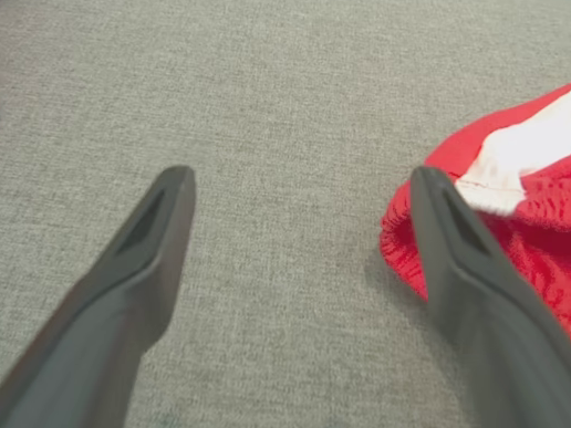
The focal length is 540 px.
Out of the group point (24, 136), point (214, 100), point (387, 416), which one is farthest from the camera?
point (214, 100)

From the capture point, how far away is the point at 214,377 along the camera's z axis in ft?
0.567

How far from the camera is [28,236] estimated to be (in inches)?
7.71

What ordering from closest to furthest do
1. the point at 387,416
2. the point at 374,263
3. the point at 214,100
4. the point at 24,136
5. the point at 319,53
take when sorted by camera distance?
the point at 387,416 → the point at 374,263 → the point at 24,136 → the point at 214,100 → the point at 319,53

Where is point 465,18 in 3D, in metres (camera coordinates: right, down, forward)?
(0.115, -0.126, 0.334)

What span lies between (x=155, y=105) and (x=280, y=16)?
11.0 centimetres

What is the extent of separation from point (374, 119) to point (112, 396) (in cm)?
20.3

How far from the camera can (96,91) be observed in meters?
0.247

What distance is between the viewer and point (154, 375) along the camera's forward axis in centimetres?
17.2

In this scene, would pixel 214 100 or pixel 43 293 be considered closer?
pixel 43 293

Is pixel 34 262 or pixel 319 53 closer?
pixel 34 262

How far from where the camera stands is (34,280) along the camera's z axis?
0.609 ft

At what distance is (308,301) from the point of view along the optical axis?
19.0 cm

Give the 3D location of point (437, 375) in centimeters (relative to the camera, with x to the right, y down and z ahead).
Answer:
(4.9, 5.1, 17.9)

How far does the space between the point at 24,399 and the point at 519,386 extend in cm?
5.9

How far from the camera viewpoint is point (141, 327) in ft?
0.265

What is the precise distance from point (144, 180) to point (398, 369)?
118 mm

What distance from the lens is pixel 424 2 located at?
0.347 meters

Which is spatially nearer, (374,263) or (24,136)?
(374,263)

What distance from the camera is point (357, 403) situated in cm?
17.2

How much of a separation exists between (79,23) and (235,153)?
132 millimetres

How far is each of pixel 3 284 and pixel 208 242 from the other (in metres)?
0.070

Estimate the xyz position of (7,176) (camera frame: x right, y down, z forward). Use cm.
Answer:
(-11.0, -1.5, 21.1)
